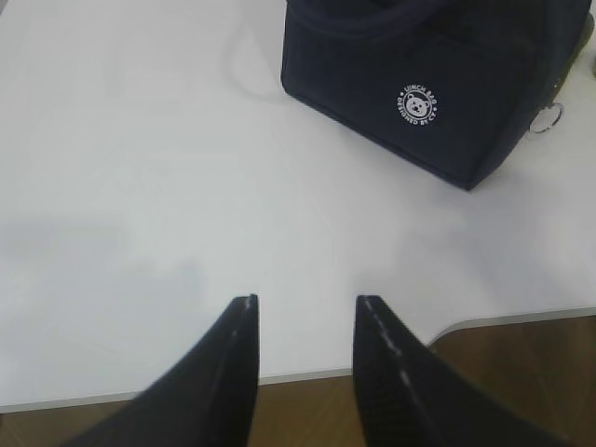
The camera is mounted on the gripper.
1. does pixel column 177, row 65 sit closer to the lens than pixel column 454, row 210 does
nope
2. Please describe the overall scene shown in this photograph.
The photograph shows a mostly bare, pale work surface viewed from above, with a dark fabric bag near the upper right. Two dark gripper fingers extend into view from the bottom edge. A brown area is visible beyond the edge of the surface at the bottom.
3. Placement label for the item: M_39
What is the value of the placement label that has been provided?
The value is M_39.
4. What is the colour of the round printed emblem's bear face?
The bear face is white.
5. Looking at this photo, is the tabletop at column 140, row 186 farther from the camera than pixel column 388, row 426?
yep
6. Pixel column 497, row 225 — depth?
37.1 cm
